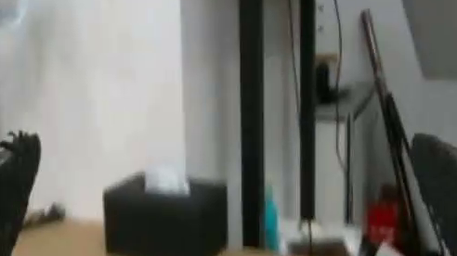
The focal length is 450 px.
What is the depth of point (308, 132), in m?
1.48
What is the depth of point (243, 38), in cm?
95.4
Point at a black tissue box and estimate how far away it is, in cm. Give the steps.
Pixel: (171, 229)
Opposite edges: (104, 214), (227, 228)
Size in the image = sqrt((227 - 104)^2 + (228 - 214)^2) = 124 px
Physical size ≈ 23.0 cm
Depth = focal length * physical size / size in the image = 450 * 23.0 / 124 = 83.5 cm
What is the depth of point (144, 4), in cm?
90.1
